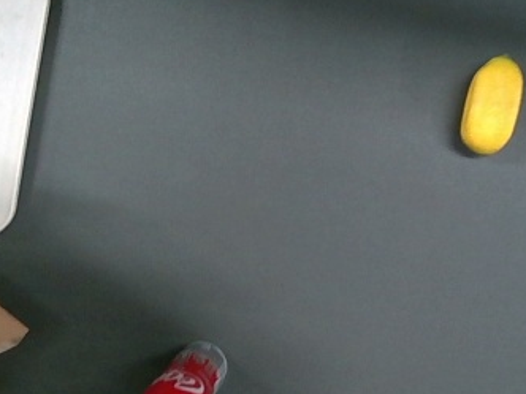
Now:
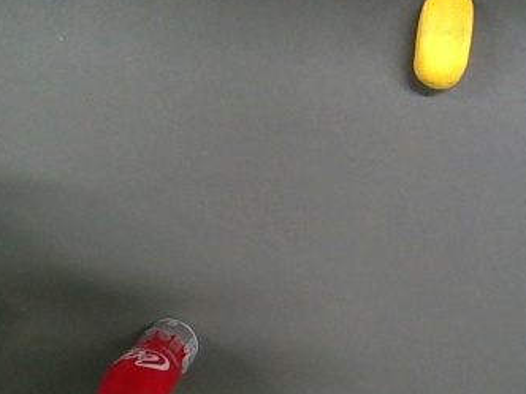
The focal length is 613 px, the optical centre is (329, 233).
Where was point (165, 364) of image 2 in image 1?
[200, 388]
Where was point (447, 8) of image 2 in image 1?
[498, 80]
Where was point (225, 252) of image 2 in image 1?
[263, 284]
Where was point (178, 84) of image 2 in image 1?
[236, 123]
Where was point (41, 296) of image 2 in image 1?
[84, 308]
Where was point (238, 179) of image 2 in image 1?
[283, 217]
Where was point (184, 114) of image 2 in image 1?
[239, 152]
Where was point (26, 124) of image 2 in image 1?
[89, 145]
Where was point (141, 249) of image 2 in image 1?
[184, 273]
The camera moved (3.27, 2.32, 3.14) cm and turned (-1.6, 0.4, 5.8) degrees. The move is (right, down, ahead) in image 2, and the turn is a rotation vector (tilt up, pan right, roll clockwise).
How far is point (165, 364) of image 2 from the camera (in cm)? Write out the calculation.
Same point in image 1: (200, 388)
Lens distortion: small
Without the rotation = (200, 388) rotated by (1.6, -0.4, -5.8) degrees = (212, 382)
Shift in x = 212 - 165 = 47 px
Pixels from centre = 212 - 329 = -117 px
Depth = (focal length * move right - pixels from centre * move ahead) / shift = (613 * 3.27 - (-117) * 3.14) / 47 = (2004.51 - (-367.38)) / 47 = 2371.89 / 47 = 50.5 cm
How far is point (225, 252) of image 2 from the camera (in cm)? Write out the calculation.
Same point in image 1: (263, 284)
Lens distortion: small
Without the rotation = (263, 284) rotated by (1.6, -0.4, -5.8) degrees = (263, 273)
Shift in x = 263 - 225 = 38 px
Pixels from centre = 263 - 329 = -66 px
Depth = (focal length * move right - pixels from centre * move ahead) / shift = (613 * 3.27 - (-66) * 3.14) / 38 = (2004.51 - (-207.24)) / 38 = 2211.75 / 38 = 58.2 cm
